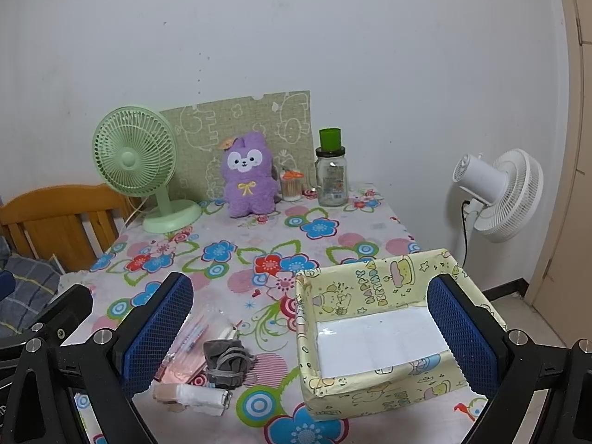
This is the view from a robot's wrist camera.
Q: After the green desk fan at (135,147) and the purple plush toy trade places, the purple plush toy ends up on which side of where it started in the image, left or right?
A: left
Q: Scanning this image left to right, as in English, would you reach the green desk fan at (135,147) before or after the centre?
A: before
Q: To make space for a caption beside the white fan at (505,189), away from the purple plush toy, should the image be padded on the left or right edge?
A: right
